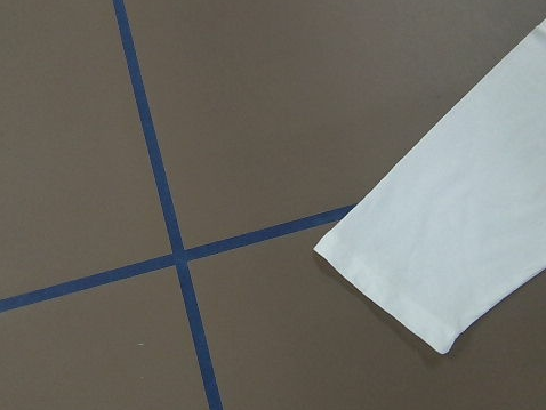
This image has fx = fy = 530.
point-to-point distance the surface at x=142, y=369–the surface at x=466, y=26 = 42.0 cm
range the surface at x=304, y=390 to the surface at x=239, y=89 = 26.4 cm
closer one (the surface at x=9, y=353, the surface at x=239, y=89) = the surface at x=9, y=353
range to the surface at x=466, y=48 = 49.9 cm
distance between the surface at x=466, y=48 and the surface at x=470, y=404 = 31.2 cm
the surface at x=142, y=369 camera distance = 41.1 cm
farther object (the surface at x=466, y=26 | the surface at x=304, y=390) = the surface at x=466, y=26
